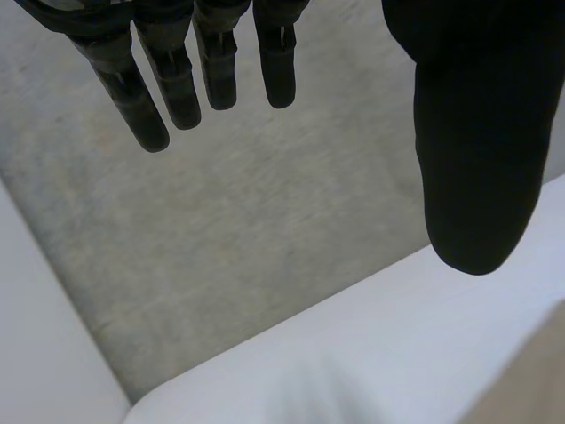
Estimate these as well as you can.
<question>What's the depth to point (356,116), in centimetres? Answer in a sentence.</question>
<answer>It's roughly 59.9 centimetres from the lens.</answer>
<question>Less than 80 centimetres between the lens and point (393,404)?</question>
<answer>Yes</answer>
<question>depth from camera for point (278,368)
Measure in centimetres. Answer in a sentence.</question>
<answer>Its depth is about 47.4 centimetres.</answer>
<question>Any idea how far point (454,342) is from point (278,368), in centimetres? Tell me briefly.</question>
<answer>Roughly 22.7 centimetres.</answer>
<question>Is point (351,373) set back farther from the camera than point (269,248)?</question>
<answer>No</answer>
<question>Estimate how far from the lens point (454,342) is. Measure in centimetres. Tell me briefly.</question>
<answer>Estimated at 38.2 centimetres.</answer>
